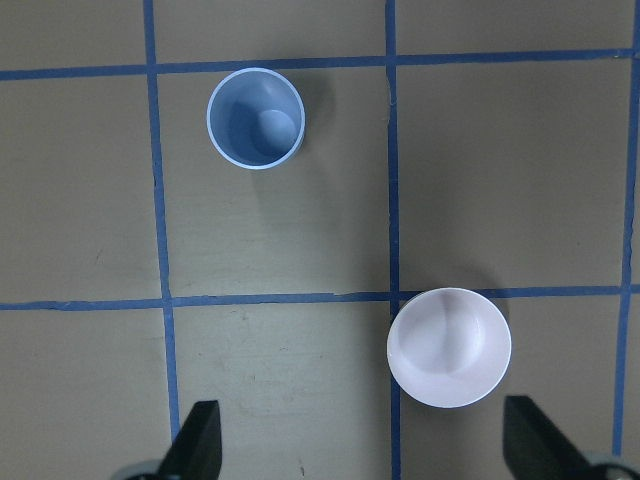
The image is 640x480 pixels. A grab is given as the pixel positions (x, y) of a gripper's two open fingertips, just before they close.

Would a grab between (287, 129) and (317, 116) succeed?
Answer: Yes

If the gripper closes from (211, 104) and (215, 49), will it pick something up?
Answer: No

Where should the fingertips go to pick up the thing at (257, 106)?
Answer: [[269, 176], [286, 76]]

